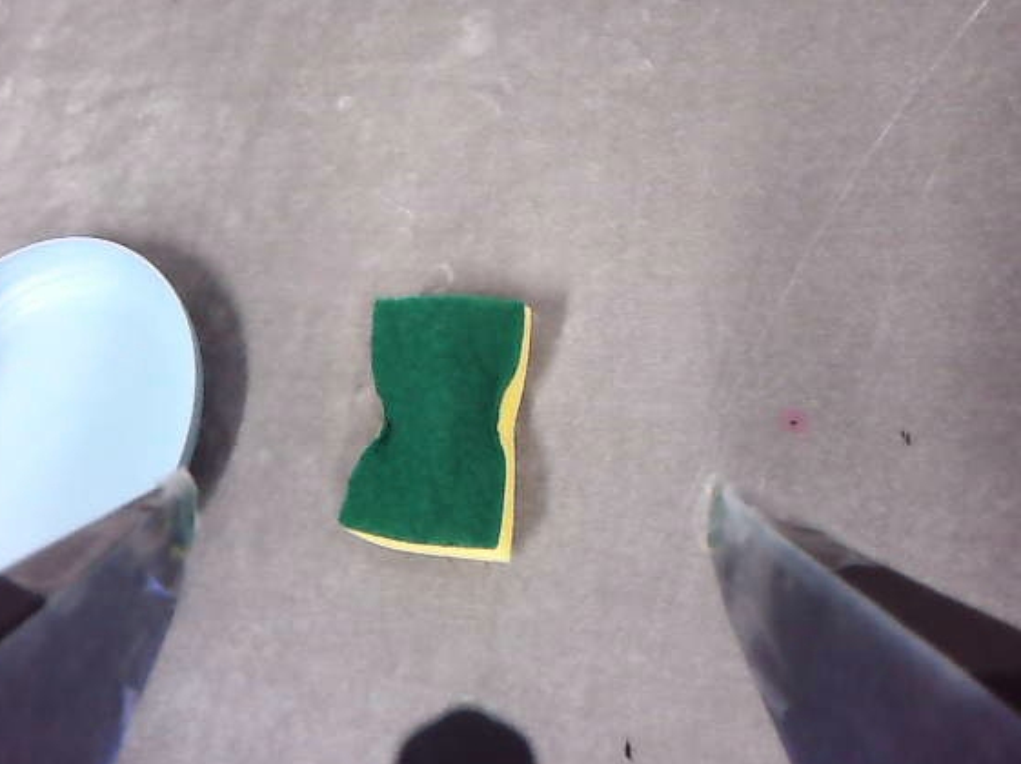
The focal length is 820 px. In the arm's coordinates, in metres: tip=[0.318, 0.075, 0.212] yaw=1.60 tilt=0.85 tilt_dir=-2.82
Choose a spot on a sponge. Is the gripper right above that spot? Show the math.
Sponge: at (432, 484)
Where the gripper would land: (610, 626)
Gap right in the image ~ -0.061 m
Gap up in the image ~ 0.050 m
Image right, in the arm's axes = (cos(yaw), sin(yaw)) = (cos(1.60), sin(1.60)) = (-0.029, 1.000)
Image up, in the arm's axes = (-sin(yaw), cos(yaw)) = (-1.000, -0.029)
Move = gap right * image right + gap up * image up = -0.061 * (-0.029, 1.000) + 0.050 * (-1.000, -0.029) = (-0.048, -0.062) m
Goal = tip + move = (0.318, 0.075) + (-0.048, -0.062) = (0.270, 0.013) m
Length of the move = sqrt((-0.048)**2 + (-0.062)**2) = 0.078 m
Lined up (within 0.02 m)? 0.078 >= 0.02, so no
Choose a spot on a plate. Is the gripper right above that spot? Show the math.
Plate: at (40, 402)
Where the gripper would land: (610, 626)
Gap right in the image ~ -0.284 m
Gap up in the image ~ 0.114 m
Image right, in the arm's axes = (cos(yaw), sin(yaw)) = (cos(1.60), sin(1.60)) = (-0.029, 1.000)
Image up, in the arm's axes = (-sin(yaw), cos(yaw)) = (-1.000, -0.029)
Move = gap right * image right + gap up * image up = -0.284 * (-0.029, 1.000) + 0.114 * (-1.000, -0.029) = (-0.106, -0.287) m
Goal = tip + move = (0.318, 0.075) + (-0.106, -0.287) = (0.212, -0.212) m
Length of the move = sqrt((-0.106)**2 + (-0.287)**2) = 0.306 m
Lined up (within 0.02 m)? 0.306 >= 0.02, so no
